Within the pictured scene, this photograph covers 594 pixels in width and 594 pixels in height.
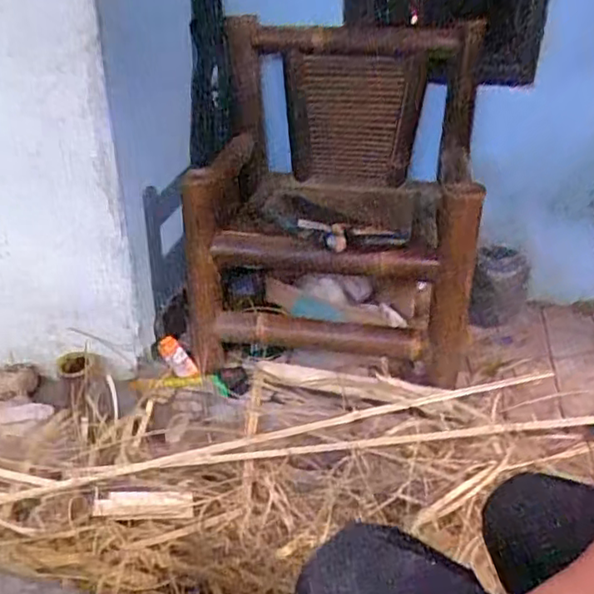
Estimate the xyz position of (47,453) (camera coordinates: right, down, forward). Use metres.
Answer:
(-0.460, 0.290, 1.162)

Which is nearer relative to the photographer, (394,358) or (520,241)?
(394,358)

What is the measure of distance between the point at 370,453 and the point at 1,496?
2.089ft

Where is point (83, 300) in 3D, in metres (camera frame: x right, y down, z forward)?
(-0.462, 0.008, 1.366)

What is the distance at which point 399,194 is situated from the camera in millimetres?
1624

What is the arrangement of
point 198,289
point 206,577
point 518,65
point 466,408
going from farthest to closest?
1. point 518,65
2. point 198,289
3. point 466,408
4. point 206,577

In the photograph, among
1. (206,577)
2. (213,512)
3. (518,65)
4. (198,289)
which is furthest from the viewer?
(518,65)

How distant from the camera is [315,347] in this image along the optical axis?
142.3 centimetres

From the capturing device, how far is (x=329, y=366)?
56.45 inches

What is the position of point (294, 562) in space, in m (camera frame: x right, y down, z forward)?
(-0.003, 0.427, 1.014)

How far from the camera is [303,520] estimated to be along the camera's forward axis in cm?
110.0

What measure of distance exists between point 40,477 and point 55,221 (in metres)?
0.491

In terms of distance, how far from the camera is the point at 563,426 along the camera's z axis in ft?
4.051

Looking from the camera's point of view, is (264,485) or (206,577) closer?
(206,577)

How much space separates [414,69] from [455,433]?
2.571 feet

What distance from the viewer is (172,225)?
140.6 centimetres

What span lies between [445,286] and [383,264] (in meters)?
0.286

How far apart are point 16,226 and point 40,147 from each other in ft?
0.570

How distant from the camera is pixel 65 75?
1.038 meters

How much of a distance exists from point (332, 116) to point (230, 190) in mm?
277

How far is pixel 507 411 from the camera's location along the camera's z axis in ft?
4.424

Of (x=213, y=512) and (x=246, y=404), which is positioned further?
(x=246, y=404)

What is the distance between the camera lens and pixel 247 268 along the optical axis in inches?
54.41
